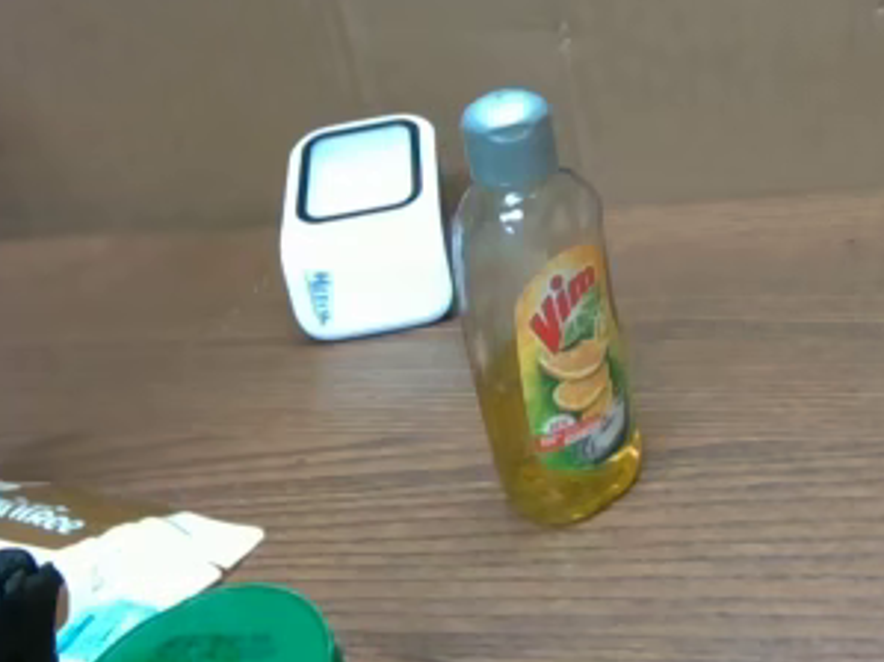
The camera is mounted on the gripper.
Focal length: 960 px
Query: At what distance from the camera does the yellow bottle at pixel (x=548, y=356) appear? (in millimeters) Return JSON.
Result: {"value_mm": 342}
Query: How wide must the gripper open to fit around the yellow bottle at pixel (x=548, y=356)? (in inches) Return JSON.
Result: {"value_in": 2.2}
